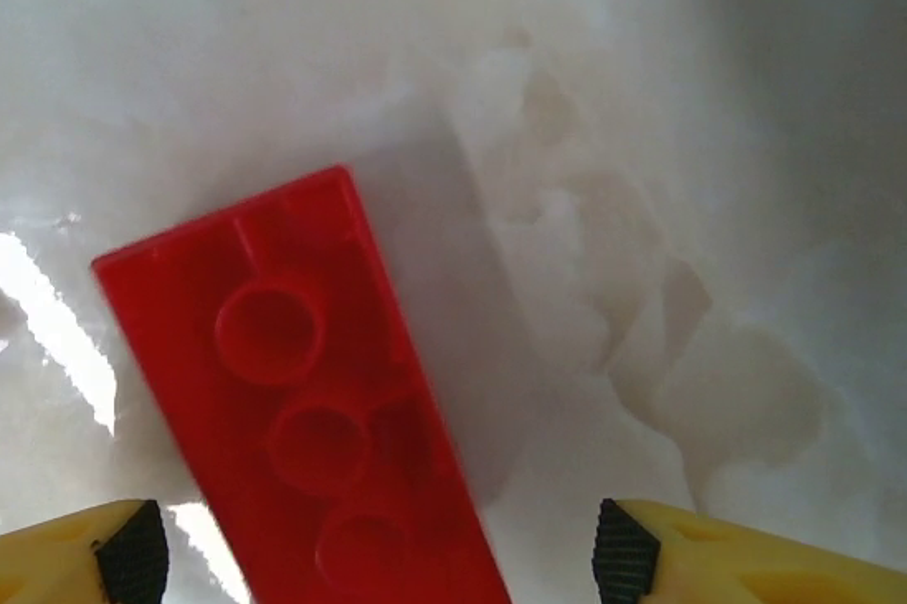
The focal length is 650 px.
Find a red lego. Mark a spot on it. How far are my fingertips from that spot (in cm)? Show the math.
Where the fingertips would meet: pixel (383, 532), depth ≈ 9.3 cm
Red lego: pixel (258, 314), depth ≈ 7.9 cm
Ahead = object depth - fingertip depth = 7.9 - 9.3 = -1.4 cm
Right of the fingertips ≈ -1.5 cm
Down from the fingertips ≈ -3.2 cm
Straight-line distance = √(ahead² + right² + down²) = √((-1.4)² + (-1.5)² + (-3.2)²) = 3.8 cm
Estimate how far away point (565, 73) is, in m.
0.092
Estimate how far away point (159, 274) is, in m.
0.077
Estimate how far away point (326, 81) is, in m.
0.092
